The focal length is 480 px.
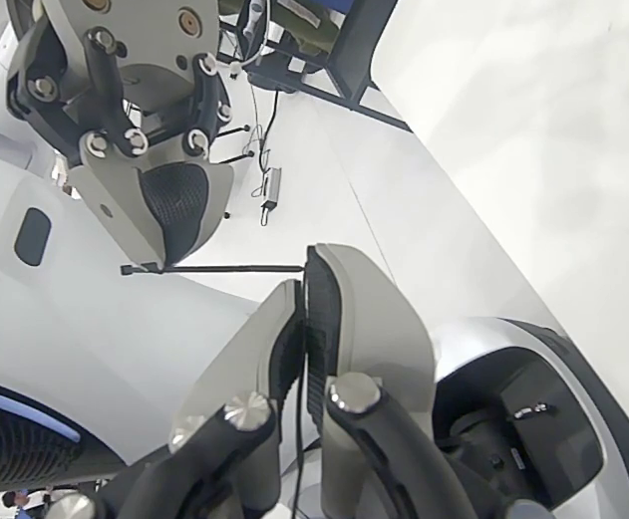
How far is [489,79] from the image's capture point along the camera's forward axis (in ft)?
1.704

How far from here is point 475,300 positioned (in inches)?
51.32

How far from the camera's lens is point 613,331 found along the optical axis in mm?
341

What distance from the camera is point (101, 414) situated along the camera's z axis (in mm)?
372

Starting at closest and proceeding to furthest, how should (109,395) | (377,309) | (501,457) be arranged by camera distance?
(377,309) → (109,395) → (501,457)

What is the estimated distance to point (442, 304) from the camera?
140.9 cm

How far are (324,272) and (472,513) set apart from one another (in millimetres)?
58

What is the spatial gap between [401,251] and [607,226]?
4.268 ft

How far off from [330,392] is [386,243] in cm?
169.3

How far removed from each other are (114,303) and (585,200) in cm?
39.1

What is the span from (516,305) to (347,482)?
121.2cm

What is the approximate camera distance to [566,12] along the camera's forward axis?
0.448m

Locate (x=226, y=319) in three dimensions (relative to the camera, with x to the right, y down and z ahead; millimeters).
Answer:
(-83, 62, 491)

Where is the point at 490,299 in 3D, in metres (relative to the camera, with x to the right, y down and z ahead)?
(0.473, 0.105, 1.261)

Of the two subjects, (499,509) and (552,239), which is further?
(552,239)

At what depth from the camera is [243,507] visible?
81 mm

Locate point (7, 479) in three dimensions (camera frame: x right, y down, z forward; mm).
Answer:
(-247, 180, 362)

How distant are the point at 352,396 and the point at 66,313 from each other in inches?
13.07

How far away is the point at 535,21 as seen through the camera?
0.481m

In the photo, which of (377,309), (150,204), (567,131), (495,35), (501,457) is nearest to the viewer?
(377,309)

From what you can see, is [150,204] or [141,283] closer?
[150,204]

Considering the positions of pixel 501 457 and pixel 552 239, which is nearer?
pixel 552 239

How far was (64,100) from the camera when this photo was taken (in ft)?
0.541
